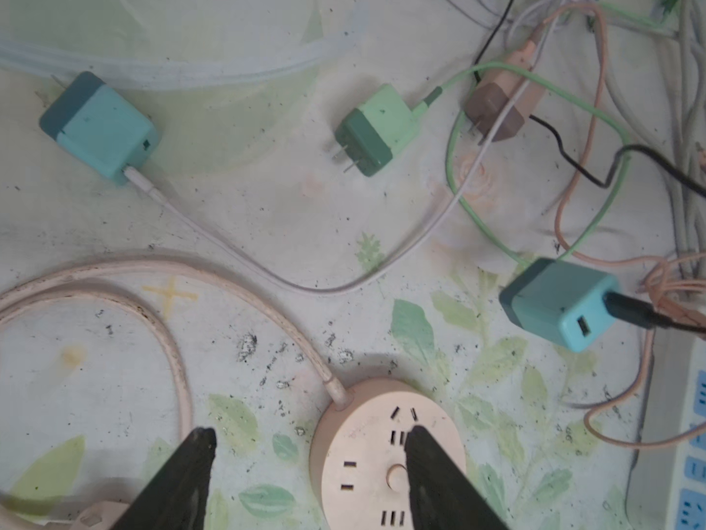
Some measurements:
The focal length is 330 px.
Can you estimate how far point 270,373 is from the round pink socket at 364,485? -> Looks like 86 millimeters.
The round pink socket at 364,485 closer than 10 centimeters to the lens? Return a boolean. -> False
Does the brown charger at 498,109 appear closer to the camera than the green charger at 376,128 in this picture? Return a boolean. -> False
